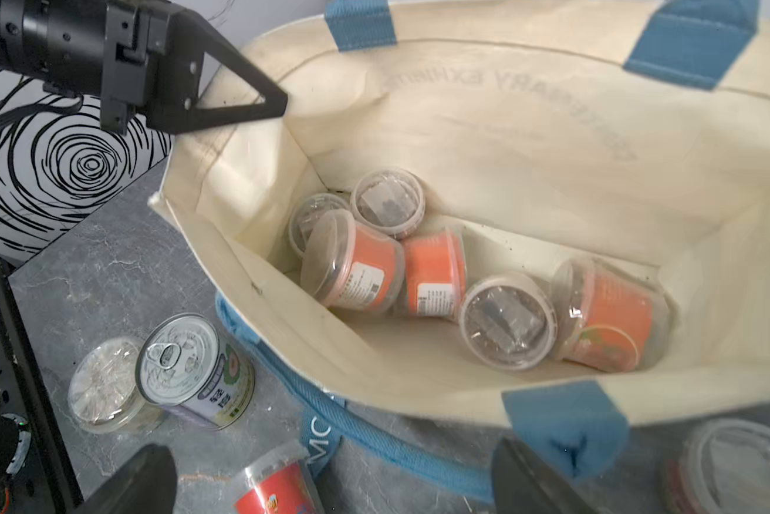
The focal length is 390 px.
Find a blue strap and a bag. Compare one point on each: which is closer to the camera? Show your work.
Blue strap: at (702, 28), depth ≈ 17.7 cm
Bag: at (568, 155), depth ≈ 27.3 cm
Comparison: 17.7 < 27.3
Answer: blue strap
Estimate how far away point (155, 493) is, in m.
0.09
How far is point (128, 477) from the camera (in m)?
0.08
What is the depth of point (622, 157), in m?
0.25
